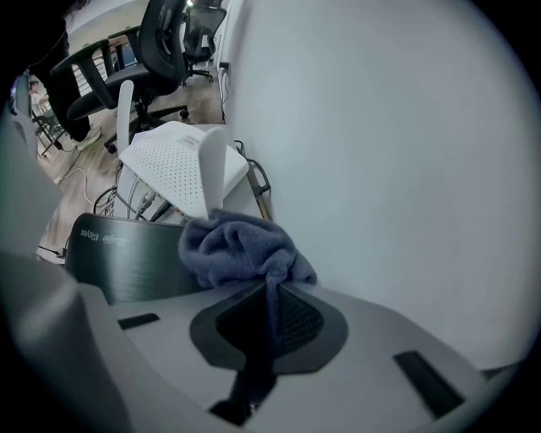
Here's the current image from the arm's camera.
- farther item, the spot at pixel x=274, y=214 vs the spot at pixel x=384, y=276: The spot at pixel x=274, y=214
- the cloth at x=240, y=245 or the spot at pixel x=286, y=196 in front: The cloth at x=240, y=245
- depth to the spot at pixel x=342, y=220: 0.109 metres
